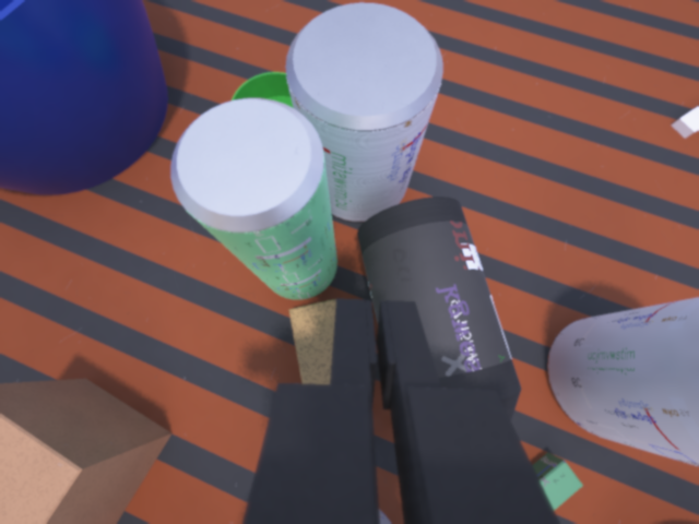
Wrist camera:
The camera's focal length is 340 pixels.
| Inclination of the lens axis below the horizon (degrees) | 74 deg |
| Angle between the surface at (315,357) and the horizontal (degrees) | 0 deg |
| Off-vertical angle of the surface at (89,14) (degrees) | 7 deg |
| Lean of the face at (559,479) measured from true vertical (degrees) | 90 deg |
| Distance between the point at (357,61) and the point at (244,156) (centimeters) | 8cm |
